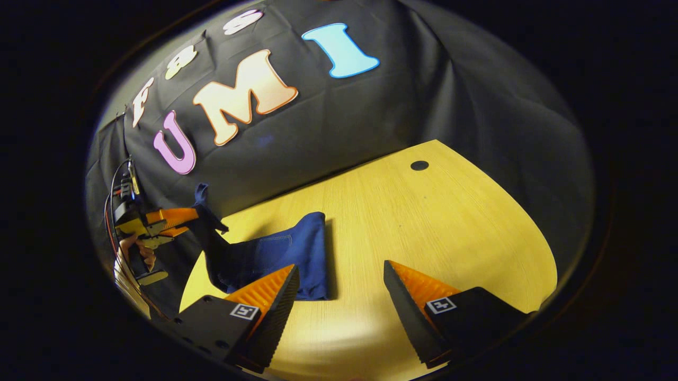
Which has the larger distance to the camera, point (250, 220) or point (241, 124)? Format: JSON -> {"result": "point (250, 220)"}
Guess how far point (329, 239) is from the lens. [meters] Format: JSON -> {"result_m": 0.389}
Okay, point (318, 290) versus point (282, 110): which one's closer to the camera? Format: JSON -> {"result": "point (318, 290)"}
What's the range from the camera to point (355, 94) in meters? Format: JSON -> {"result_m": 0.442}
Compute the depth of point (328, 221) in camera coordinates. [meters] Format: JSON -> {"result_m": 0.441}
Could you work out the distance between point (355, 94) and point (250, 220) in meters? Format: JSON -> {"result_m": 0.662}
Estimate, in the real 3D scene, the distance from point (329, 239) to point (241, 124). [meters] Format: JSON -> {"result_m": 0.517}
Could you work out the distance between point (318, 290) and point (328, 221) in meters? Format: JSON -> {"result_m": 0.221}
